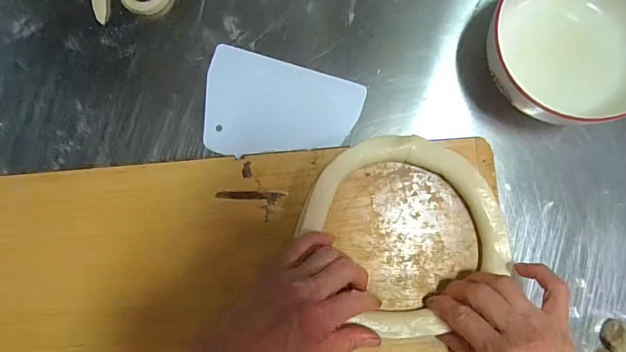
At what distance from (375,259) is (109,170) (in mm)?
265

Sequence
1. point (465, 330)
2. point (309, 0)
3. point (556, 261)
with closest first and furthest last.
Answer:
point (465, 330)
point (556, 261)
point (309, 0)

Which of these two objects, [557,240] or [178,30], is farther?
[178,30]

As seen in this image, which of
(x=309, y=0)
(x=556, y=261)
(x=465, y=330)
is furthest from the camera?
(x=309, y=0)

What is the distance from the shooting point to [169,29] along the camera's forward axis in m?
0.42

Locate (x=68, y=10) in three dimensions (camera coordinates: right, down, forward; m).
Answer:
(-0.252, -0.170, 0.430)

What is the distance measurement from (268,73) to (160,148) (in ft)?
0.42

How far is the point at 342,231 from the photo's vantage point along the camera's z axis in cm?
37.4

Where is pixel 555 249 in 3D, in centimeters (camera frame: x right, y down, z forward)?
(21.6, 6.6, 37.1)

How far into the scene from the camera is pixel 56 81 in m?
0.41

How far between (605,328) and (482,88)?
9.24 inches

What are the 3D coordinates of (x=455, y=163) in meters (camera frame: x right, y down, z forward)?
(0.124, -0.011, 0.363)

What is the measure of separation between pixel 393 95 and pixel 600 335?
276 mm

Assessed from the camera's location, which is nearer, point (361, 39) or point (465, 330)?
point (465, 330)

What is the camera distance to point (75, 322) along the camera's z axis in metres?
0.38

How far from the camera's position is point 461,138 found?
0.39 m

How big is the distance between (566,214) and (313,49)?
278 millimetres

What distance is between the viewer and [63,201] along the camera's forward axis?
40.8 cm

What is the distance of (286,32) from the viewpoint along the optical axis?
16.08 inches

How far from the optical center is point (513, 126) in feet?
1.30

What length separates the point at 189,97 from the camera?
406 mm

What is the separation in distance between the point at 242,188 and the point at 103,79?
18.2cm

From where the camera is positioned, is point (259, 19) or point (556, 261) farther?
point (259, 19)
